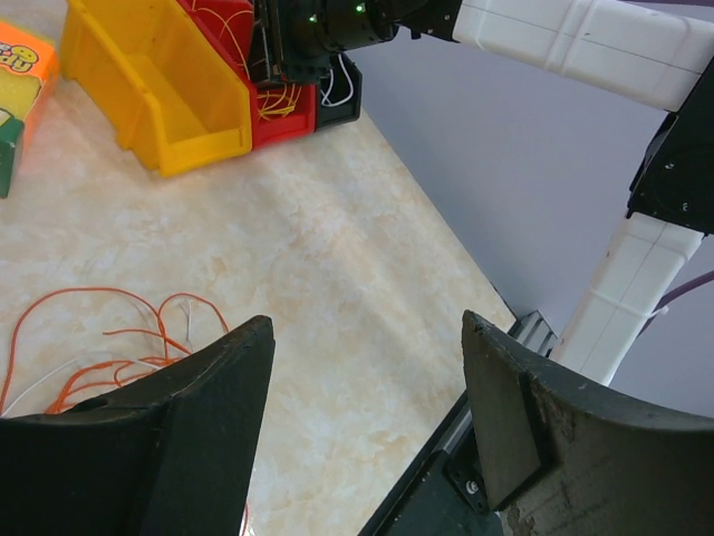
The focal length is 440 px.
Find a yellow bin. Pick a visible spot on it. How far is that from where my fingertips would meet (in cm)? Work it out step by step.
Where the fingertips would meet: at (365, 325), depth ≈ 14.9 cm
Yellow bin: at (176, 103), depth ≈ 49.7 cm
Ahead = object depth − fingertip depth = 49.7 − 14.9 = 34.8 cm
Right of the fingertips ≈ -21.5 cm
Down from the fingertips ≈ -20.9 cm
Straight-line distance = √(ahead² + right² + down²) = √(34.8² + (-21.5)² + (-20.9)²) = 45.9 cm
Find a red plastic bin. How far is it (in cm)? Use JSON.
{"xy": [291, 131], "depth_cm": 55.4}
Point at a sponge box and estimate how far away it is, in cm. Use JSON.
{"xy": [28, 56], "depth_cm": 33.7}
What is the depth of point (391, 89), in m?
0.810
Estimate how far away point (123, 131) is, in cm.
41.5
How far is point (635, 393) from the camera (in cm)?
73.7
